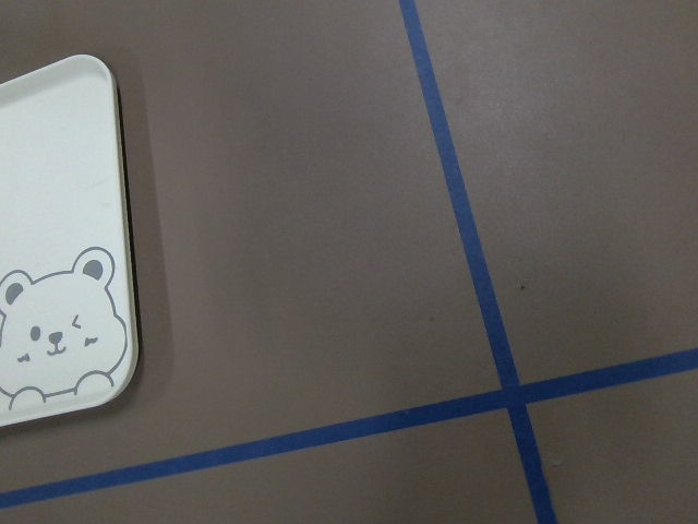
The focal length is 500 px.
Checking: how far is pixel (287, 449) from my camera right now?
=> ~30.5 centimetres
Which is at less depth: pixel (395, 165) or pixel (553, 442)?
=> Pixel (553, 442)
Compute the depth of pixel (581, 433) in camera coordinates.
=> ~26.7 centimetres
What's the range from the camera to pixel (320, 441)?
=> ~30.1 centimetres
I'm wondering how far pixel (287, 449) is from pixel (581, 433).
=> ~16.7 centimetres
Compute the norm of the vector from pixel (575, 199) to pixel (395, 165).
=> ~10.9 centimetres
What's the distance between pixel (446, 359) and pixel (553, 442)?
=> ~7.0 centimetres
